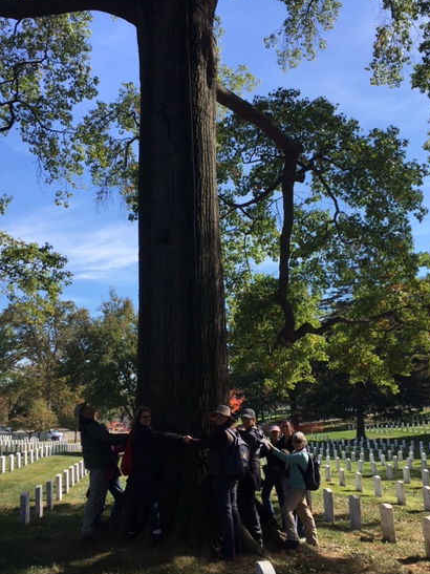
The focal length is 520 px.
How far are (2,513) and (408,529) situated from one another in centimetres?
714

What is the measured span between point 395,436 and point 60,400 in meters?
32.7

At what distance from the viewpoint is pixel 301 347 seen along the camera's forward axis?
18.9 meters

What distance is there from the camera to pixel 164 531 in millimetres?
5844

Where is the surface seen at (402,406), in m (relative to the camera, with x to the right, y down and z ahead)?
(17.72, 11.33, 49.69)

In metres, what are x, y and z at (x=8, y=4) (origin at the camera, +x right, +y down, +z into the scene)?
(-3.49, -4.77, 8.70)

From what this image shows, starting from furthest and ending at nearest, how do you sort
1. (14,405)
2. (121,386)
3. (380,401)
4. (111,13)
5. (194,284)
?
(14,405) > (380,401) > (121,386) > (111,13) > (194,284)

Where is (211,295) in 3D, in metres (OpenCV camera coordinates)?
(-0.05, 0.11, 6.62)

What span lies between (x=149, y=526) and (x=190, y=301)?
2.65m

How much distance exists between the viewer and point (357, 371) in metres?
21.1

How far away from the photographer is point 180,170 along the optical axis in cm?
689

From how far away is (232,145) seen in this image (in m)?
14.9

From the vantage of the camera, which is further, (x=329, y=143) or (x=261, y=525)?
(x=329, y=143)

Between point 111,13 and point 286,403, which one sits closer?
point 111,13

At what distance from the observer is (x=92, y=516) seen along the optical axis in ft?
22.1

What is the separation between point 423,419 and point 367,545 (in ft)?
160

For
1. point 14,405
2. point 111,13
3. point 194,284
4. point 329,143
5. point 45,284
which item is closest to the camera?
point 194,284

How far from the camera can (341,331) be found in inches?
748

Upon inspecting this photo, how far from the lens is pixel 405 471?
1636 centimetres

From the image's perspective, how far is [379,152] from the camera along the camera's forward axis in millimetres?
13613

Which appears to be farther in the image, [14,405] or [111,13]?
[14,405]

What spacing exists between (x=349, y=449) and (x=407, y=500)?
51.3 feet

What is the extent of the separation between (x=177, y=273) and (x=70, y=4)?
532 centimetres
